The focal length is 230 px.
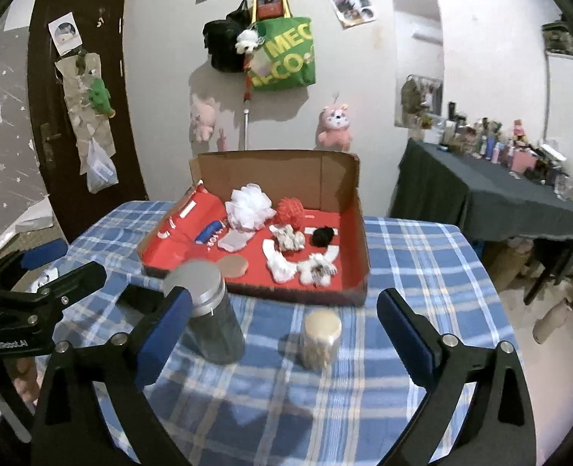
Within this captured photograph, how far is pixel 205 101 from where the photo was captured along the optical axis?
118.3 centimetres

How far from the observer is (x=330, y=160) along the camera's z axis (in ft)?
1.496

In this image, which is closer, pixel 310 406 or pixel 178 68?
pixel 310 406

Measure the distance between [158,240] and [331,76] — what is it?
3.777 ft

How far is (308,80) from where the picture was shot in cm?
93.2

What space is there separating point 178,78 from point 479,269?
5.441 ft

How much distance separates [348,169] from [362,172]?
93.3 centimetres

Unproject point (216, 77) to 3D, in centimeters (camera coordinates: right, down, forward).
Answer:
(-40.2, -89.6, 109.8)

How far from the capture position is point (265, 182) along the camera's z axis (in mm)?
510

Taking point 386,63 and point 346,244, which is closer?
point 346,244

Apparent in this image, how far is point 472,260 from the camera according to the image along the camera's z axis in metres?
0.345

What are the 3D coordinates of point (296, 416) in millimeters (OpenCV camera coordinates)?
(11, 195, 193)

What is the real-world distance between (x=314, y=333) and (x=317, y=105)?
121.9 centimetres

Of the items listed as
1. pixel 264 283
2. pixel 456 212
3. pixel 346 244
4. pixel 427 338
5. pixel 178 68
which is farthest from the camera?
pixel 178 68

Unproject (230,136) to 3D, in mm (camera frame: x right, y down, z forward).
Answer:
(-338, -581, 1305)

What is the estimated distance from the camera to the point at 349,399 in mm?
202

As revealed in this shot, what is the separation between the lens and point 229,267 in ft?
1.213

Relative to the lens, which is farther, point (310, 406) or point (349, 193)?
point (349, 193)

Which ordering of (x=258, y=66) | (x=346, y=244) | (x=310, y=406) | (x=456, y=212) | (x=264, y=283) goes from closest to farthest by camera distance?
(x=310, y=406) → (x=264, y=283) → (x=346, y=244) → (x=456, y=212) → (x=258, y=66)

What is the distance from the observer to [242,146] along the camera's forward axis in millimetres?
1331

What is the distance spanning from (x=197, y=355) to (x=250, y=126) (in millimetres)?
1265

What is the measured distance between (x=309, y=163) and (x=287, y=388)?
1.331 ft

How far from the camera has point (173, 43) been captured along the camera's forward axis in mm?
969
